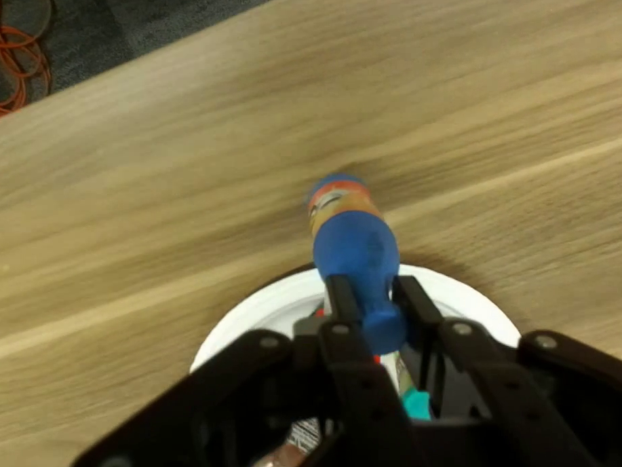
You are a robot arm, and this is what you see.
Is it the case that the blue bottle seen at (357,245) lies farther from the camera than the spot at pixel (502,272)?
Nope.
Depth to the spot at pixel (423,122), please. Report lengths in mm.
261 millimetres.
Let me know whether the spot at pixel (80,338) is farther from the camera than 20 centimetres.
Yep.
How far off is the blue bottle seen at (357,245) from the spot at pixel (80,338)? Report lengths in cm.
21.6 centimetres.
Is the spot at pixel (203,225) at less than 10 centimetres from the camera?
Nope.
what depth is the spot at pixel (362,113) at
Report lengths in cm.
25.7 centimetres.
